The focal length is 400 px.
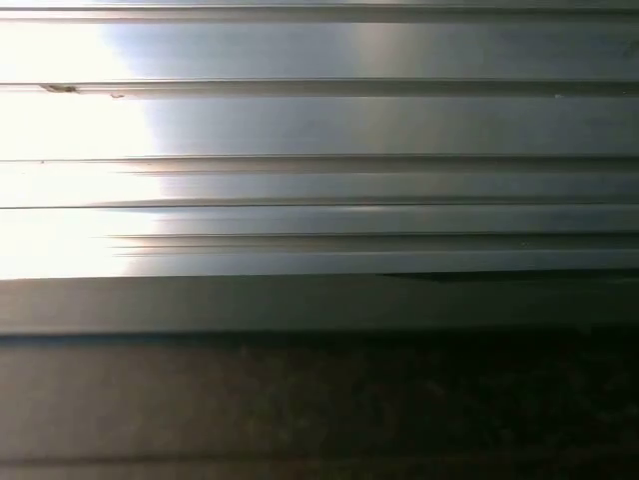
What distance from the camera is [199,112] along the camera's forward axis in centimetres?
20.9

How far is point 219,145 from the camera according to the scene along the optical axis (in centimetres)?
21.4

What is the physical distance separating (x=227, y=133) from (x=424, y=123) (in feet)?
0.357

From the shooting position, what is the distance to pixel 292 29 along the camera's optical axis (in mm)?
200

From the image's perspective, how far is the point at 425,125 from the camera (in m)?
0.219

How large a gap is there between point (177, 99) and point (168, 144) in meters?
0.024

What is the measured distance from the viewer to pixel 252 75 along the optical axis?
203 mm

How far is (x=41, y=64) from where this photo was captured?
8.00 inches

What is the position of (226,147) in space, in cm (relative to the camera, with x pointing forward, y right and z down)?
(21.4, -5.1, -5.3)

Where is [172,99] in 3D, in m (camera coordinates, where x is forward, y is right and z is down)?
(0.207, -0.078, -0.077)

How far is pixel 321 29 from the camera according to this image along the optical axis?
0.200 metres

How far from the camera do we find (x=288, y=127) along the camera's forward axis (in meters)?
0.214

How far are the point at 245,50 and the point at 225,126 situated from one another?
0.039 metres

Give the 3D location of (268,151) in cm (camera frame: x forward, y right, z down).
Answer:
(21.7, -2.8, -5.2)

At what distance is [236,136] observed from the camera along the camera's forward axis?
21.3cm
